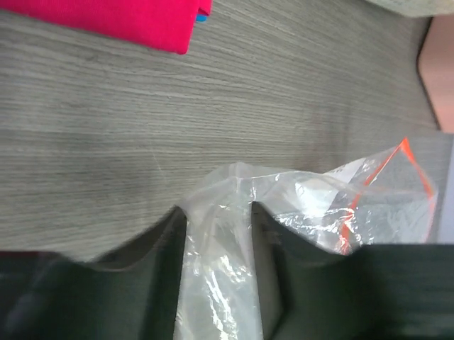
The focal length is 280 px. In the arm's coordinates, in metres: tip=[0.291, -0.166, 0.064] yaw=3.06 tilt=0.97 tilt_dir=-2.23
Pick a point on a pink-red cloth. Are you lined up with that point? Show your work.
Pink-red cloth: at (157, 24)
Spot straight below the gripper: (173, 191)
Gap right in the image ~ -0.022 m
Gap up in the image ~ 0.095 m
Image right, in the arm's axes = (cos(yaw), sin(yaw)) = (cos(3.06), sin(3.06)) = (-0.997, 0.082)
Image up, in the arm's axes = (-sin(yaw), cos(yaw)) = (-0.082, -0.997)
Move = gap right * image right + gap up * image up = -0.022 * (-0.997, 0.082) + 0.095 * (-0.082, -0.997) = (0.014, -0.097) m
Goal = tip + move = (0.291, -0.166) + (0.014, -0.097) = (0.305, -0.263) m
Length of the move = sqrt(0.014**2 + (-0.097)**2) = 0.098 m
Lined up (within 0.02 m)? 0.098 >= 0.02, so no
